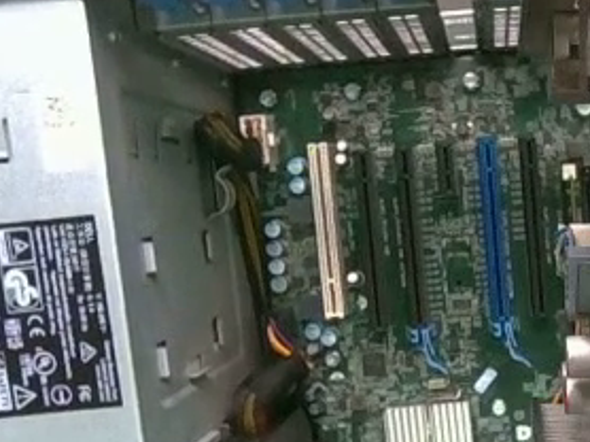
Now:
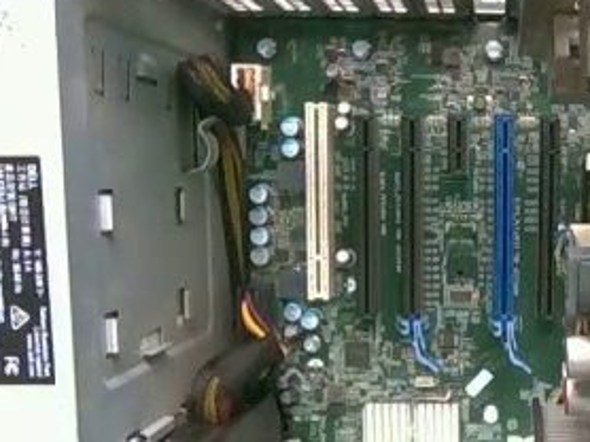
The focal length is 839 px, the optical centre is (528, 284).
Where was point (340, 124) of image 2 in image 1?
[340, 160]
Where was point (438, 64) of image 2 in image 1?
[422, 98]
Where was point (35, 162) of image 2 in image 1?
[90, 220]
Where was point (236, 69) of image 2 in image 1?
[244, 120]
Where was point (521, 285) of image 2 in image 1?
[514, 289]
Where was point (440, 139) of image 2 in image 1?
[430, 164]
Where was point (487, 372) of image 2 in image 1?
[491, 370]
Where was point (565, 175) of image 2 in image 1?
[545, 186]
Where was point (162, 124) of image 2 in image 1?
[186, 176]
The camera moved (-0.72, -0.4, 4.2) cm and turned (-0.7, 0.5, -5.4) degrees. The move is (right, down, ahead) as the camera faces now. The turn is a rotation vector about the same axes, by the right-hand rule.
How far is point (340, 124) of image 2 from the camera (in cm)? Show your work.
In image 1: (340, 160)
Lens distortion: small
Without the rotation = (340, 160) rotated by (0.7, -0.5, 5.4) degrees = (345, 132)
Disparity in y = 132 - 124 = 8 px, too small to triangulate
Estimated depth ≈ 36.8 cm
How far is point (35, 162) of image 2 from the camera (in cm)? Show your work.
In image 1: (90, 220)
Lens distortion: too large to triangulate
Estimated depth ≈ 23.0 cm
